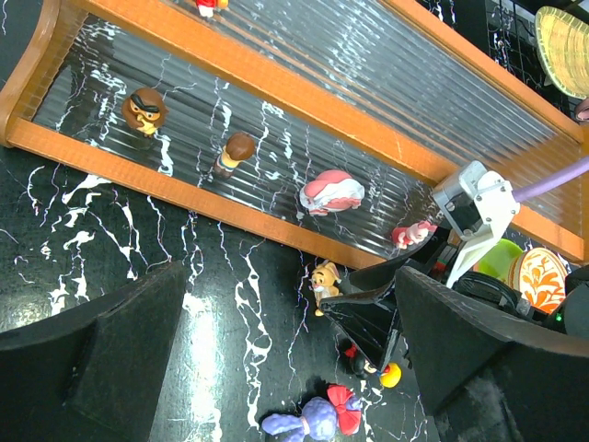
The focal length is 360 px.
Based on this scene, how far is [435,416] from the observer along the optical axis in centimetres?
10.6

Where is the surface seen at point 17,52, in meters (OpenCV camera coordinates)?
(-0.227, -0.140, 0.289)

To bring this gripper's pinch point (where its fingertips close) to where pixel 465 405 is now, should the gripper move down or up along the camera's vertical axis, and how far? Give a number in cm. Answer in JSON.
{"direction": "down", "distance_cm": 2.6}

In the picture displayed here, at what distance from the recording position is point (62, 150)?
0.269 meters

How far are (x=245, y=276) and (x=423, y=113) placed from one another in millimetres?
210

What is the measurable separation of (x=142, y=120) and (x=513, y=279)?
442 millimetres

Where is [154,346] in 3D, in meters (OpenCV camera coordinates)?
(-0.045, 0.039, 0.113)

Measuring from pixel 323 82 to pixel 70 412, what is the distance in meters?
0.217

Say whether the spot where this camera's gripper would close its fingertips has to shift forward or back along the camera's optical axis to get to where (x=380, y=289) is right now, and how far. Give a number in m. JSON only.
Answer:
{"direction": "forward", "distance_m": 0.117}

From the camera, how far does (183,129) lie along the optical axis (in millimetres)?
339

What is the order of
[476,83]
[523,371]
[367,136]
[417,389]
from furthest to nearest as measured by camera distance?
[417,389] > [476,83] > [367,136] > [523,371]

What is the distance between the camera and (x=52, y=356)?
0.065 m

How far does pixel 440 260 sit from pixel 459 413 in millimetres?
174

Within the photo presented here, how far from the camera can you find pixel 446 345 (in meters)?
0.099

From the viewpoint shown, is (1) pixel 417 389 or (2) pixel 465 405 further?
(1) pixel 417 389

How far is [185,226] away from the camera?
1.065 ft

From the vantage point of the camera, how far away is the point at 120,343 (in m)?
0.091

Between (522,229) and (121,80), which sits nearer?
(522,229)

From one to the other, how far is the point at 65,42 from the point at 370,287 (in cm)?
34.2

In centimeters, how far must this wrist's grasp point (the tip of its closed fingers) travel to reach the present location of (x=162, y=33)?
13.7

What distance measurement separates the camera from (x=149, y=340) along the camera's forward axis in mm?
110

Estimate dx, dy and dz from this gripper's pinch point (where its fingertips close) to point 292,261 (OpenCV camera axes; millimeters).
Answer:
(-2, 19, 217)

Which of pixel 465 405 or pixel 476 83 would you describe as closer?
pixel 465 405

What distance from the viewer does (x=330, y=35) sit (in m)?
0.246

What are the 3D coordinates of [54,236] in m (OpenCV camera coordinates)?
(-0.188, 0.009, 0.277)

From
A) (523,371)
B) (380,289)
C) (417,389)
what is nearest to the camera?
(523,371)

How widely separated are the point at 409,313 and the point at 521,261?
1.285ft
